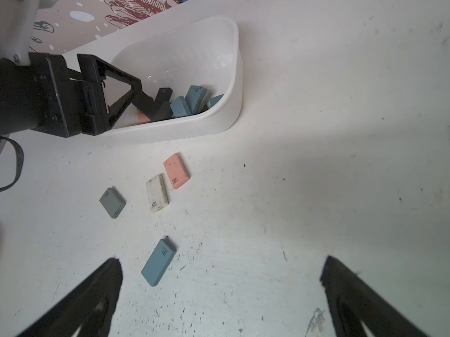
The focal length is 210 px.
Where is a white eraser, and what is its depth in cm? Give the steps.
Pixel: (154, 185)
Edges: (152, 178), (160, 209)
Size in the image = √((160 − 152)² + (209 − 178)²) = 32 px
Physical size ≈ 4.6 cm
Depth = focal length × physical size / size in the image = 210 × 4.6 / 32 = 30.2 cm
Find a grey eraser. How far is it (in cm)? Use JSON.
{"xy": [111, 200], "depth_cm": 32.3}
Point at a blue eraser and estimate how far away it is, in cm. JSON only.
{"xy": [154, 268], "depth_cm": 25.4}
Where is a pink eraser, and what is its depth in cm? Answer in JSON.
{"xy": [179, 177], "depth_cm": 29.0}
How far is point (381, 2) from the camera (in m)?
0.278
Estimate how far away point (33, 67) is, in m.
0.182
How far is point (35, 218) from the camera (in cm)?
39.6
